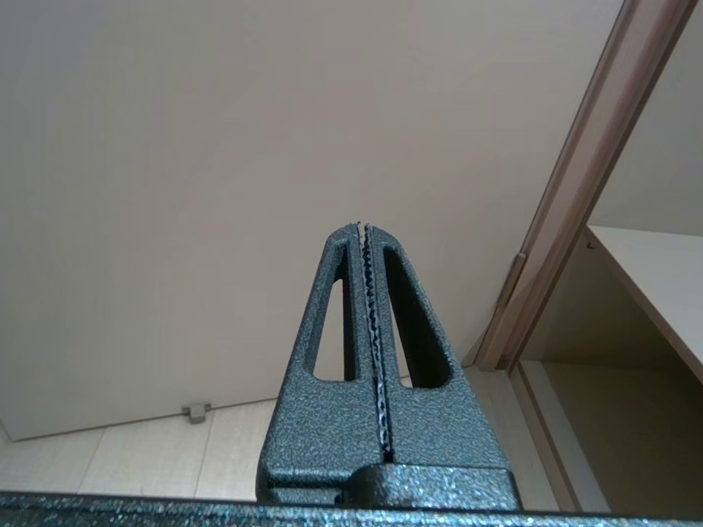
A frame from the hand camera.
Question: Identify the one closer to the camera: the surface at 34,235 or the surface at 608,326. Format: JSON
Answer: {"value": "surface at 34,235"}

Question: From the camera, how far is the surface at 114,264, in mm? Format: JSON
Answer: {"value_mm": 633}

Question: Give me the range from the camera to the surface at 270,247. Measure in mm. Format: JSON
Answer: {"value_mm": 699}

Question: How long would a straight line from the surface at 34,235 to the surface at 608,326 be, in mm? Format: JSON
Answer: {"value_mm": 1032}

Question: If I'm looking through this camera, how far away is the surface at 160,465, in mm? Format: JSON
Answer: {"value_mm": 788}

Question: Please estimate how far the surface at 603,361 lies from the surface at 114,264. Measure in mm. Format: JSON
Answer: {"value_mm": 1006}

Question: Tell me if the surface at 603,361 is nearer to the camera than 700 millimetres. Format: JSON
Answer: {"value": false}

